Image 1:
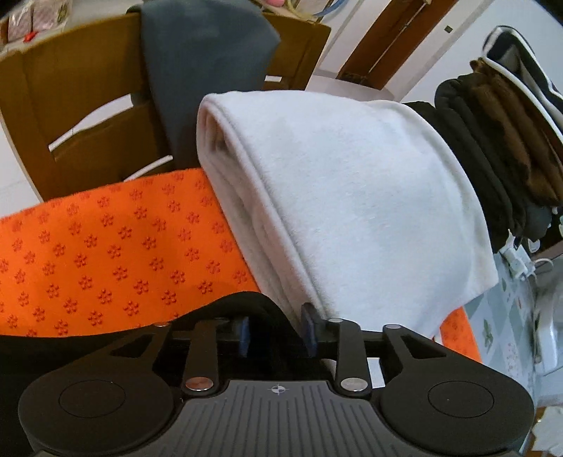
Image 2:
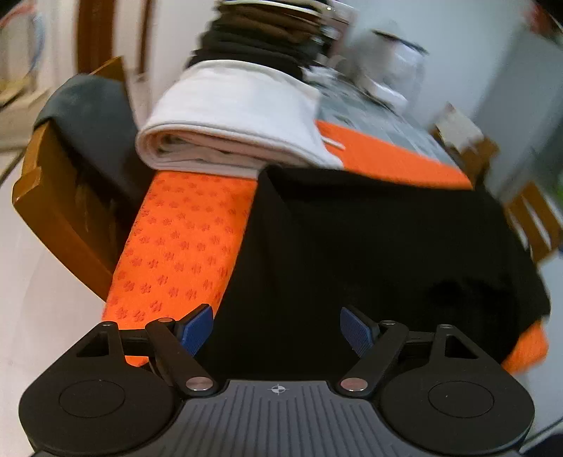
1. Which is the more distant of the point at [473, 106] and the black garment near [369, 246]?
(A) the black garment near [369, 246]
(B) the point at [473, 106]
B
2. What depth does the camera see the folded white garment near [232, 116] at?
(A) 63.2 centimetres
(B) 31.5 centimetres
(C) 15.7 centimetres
B
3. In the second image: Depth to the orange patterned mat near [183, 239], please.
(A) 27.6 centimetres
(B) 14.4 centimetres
A
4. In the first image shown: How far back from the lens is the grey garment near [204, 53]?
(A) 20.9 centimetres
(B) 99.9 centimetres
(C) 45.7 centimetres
A
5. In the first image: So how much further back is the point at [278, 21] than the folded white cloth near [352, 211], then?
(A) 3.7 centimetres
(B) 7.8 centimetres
B
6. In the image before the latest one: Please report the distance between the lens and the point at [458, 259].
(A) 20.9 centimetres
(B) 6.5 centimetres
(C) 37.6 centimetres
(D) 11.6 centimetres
A
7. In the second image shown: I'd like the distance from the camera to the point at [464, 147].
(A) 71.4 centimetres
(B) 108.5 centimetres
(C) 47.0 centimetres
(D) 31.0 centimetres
B
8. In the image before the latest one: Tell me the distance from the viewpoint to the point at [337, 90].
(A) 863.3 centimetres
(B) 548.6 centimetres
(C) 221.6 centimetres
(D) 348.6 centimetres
C
